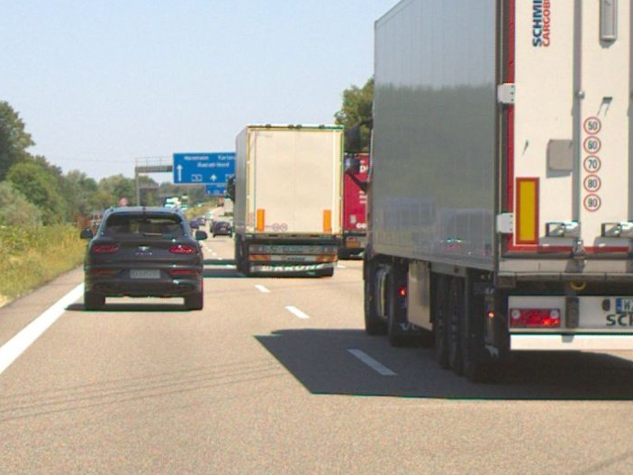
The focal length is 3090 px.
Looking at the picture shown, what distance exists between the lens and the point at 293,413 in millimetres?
23812

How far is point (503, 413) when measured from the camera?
24160 millimetres

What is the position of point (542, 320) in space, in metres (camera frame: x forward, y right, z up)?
(25.04, 1.83, -0.67)

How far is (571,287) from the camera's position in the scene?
27.0 meters

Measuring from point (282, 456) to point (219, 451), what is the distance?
0.64 m

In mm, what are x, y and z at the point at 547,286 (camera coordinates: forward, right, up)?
(24782, 1847, -387)

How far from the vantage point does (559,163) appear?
89.2ft

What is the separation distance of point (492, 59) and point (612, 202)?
389 centimetres

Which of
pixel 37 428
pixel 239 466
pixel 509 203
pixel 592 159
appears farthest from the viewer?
pixel 509 203

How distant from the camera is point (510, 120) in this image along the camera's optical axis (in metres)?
26.9

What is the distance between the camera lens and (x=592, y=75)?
24809 millimetres

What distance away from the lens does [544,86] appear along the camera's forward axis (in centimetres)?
2465

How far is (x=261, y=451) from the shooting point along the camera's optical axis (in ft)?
65.9

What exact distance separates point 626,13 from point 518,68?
1865 millimetres

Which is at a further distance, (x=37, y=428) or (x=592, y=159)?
(x=592, y=159)

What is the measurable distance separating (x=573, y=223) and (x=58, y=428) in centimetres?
500

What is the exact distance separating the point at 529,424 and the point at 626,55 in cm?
360

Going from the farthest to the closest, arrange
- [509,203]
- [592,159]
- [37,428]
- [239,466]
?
[509,203] → [592,159] → [37,428] → [239,466]

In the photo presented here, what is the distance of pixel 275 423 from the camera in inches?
886

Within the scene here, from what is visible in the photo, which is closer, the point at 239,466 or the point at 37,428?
the point at 239,466

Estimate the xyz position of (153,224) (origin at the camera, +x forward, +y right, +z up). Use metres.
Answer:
(49.69, -2.63, 0.20)

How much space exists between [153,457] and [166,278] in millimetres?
29780
